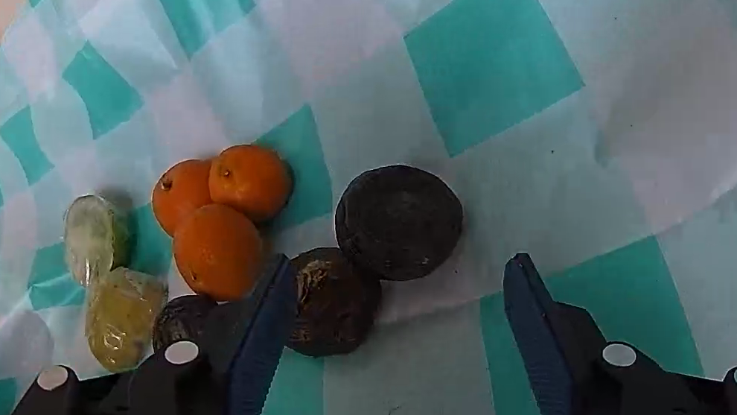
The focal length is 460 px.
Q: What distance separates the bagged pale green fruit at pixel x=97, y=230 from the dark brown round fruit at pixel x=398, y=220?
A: Approx. 9 inches.
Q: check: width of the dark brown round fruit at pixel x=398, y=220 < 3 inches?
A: Yes.
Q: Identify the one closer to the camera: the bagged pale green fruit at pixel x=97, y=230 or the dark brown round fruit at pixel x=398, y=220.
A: The dark brown round fruit.
